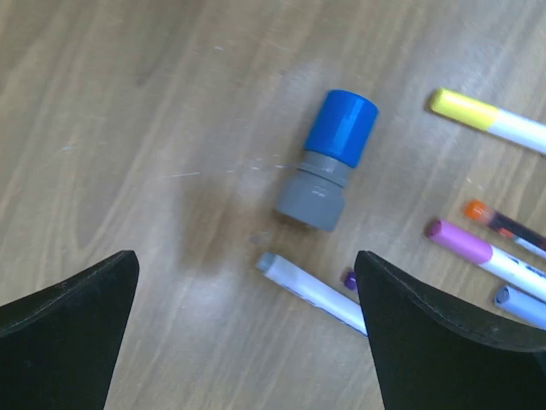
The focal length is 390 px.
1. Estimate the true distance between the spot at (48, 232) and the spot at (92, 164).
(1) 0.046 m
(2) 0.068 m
(1)
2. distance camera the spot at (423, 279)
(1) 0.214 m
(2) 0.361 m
(1)
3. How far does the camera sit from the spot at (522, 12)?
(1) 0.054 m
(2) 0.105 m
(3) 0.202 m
(3)
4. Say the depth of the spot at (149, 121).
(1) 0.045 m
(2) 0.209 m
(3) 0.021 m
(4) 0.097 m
(2)
